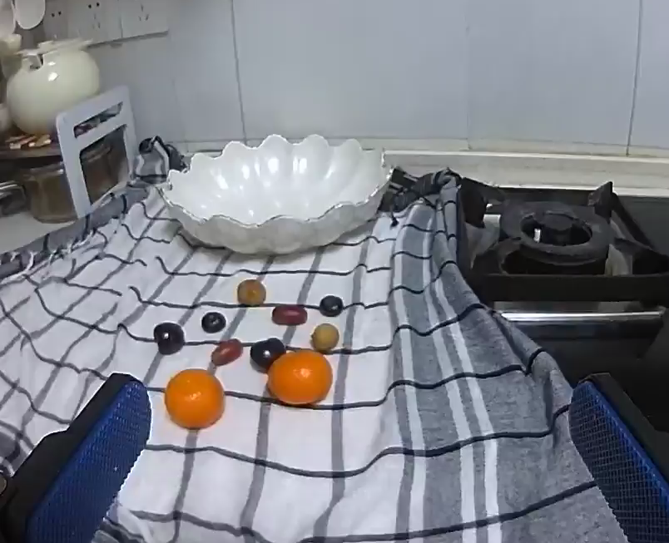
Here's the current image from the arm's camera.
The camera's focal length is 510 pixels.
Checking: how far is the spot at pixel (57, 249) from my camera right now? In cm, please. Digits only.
60.7
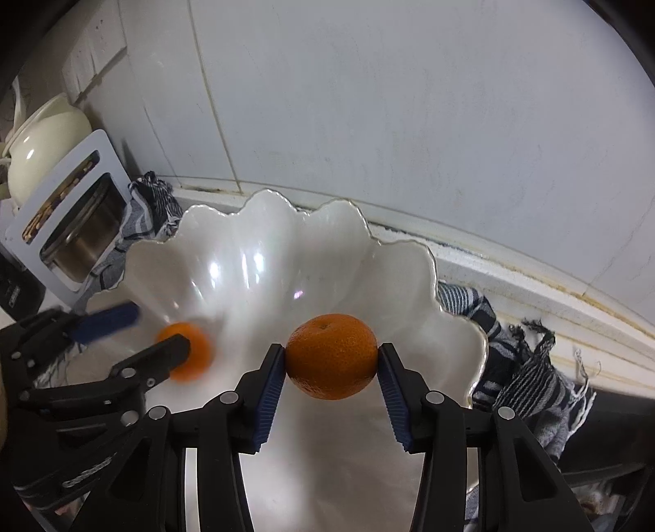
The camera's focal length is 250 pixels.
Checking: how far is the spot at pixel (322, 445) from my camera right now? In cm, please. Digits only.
13.9
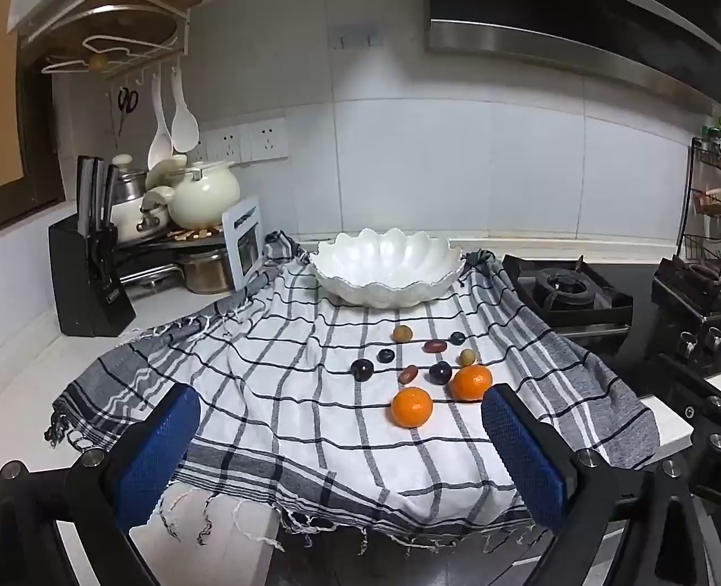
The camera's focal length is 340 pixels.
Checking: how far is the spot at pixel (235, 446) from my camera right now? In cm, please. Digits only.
31.3
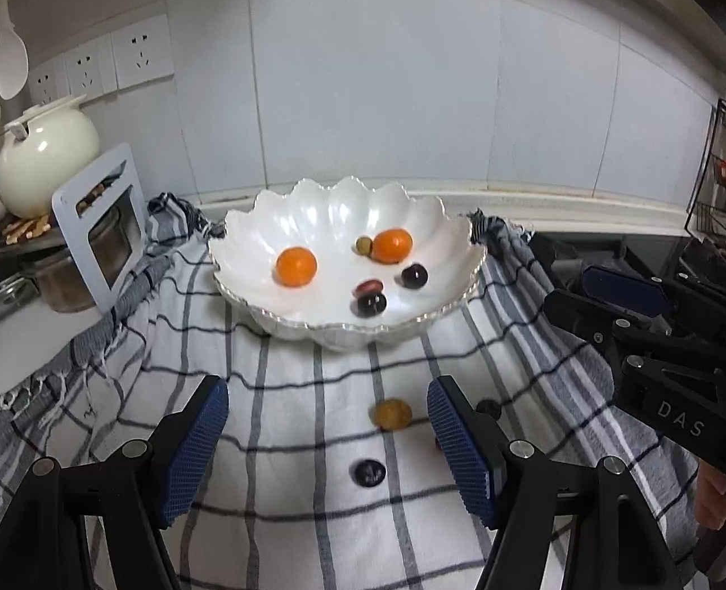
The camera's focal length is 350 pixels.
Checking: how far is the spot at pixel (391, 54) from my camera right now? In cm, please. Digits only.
36.6
